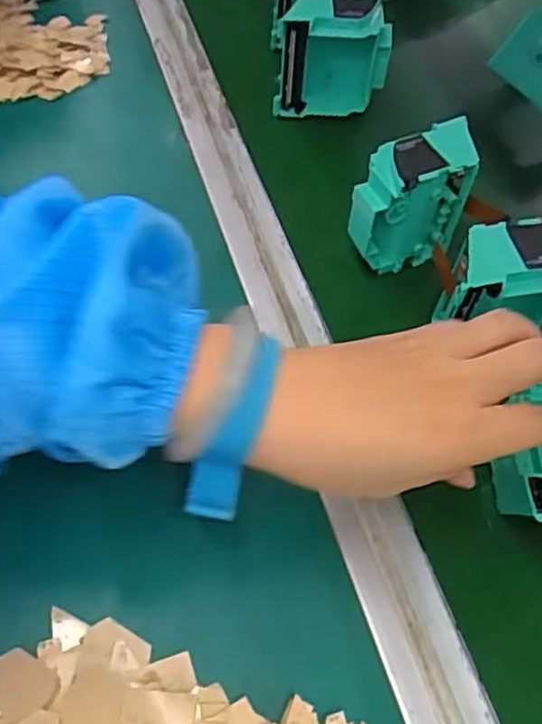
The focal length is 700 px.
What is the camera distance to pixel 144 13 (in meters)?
0.568

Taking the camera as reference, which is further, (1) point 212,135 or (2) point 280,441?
(1) point 212,135

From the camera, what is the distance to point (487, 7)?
63.9cm

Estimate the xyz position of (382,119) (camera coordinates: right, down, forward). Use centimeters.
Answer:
(8.2, -17.9, 52.1)

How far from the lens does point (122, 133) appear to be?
50.2 cm

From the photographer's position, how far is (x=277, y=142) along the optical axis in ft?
1.726

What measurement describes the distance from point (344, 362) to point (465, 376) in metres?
0.049

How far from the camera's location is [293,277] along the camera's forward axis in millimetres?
426

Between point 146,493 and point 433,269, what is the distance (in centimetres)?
22.3

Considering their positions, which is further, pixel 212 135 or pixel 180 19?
pixel 180 19

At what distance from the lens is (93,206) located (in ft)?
0.882

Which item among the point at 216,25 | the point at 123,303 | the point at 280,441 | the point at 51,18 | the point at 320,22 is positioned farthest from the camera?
the point at 216,25

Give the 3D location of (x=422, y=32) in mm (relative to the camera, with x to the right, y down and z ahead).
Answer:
(130, -281, 605)

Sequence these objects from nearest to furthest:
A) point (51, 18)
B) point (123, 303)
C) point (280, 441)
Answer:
1. point (123, 303)
2. point (280, 441)
3. point (51, 18)

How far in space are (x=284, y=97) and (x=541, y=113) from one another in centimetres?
19.3

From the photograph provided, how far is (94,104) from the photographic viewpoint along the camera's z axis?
0.519 meters

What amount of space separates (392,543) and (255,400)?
0.118 metres

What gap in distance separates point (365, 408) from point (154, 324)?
0.086 m

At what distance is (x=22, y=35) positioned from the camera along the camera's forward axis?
0.531 metres

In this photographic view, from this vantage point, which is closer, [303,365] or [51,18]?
[303,365]

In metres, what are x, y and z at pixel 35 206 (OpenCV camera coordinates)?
(-0.090, -0.059, 0.269)

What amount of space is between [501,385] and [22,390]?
0.607 ft

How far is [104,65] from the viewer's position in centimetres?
54.0
